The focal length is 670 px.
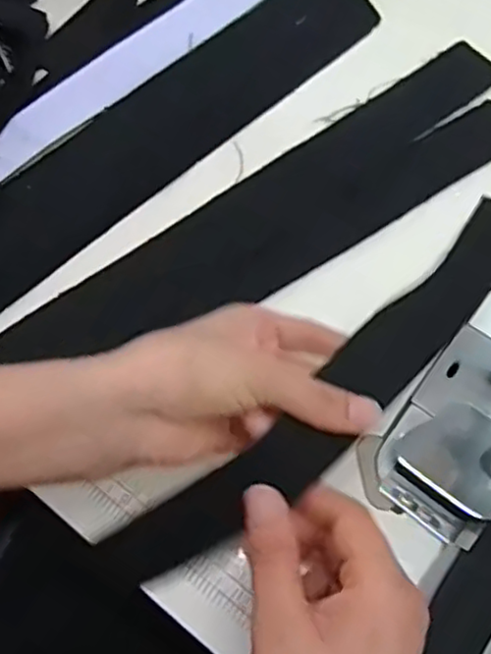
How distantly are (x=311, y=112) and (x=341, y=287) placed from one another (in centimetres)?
14.4

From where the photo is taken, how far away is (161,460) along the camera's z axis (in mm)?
303

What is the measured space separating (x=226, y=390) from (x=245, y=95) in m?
0.278

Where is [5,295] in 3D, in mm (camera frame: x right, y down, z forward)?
(-152, -20, 413)

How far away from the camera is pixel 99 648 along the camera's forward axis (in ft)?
1.598

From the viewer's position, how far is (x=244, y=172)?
0.458 m

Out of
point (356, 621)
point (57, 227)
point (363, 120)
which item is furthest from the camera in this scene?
point (363, 120)

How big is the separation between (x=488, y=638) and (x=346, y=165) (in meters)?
0.297

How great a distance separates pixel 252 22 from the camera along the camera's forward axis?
0.513m

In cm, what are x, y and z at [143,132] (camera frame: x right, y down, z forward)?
(-7.2, -13.8, 46.6)

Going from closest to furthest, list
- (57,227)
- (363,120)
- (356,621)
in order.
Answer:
(356,621)
(57,227)
(363,120)

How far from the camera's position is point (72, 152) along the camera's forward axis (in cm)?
45.9

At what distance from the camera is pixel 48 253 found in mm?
426

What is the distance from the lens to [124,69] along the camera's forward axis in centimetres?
48.4

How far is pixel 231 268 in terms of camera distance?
423mm

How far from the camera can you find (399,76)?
0.496 metres

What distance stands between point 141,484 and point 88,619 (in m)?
0.227

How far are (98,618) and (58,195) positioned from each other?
306 millimetres

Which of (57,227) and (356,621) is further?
(57,227)

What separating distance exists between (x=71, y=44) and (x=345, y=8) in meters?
0.212

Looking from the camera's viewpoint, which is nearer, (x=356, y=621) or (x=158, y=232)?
(x=356, y=621)

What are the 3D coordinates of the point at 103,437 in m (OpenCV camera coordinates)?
(-0.061, 0.047, 0.282)
